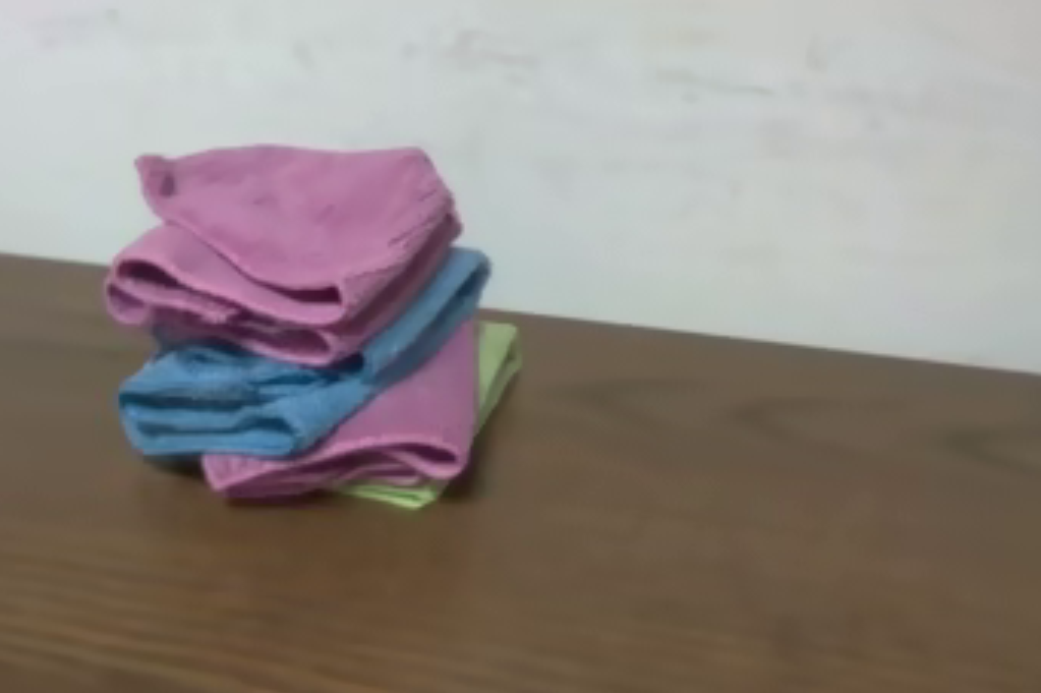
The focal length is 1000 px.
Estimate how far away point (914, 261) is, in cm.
60.8
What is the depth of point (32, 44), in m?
0.635
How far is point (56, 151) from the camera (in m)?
0.665
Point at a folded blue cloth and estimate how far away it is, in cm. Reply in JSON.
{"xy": [291, 395], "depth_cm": 39.5}
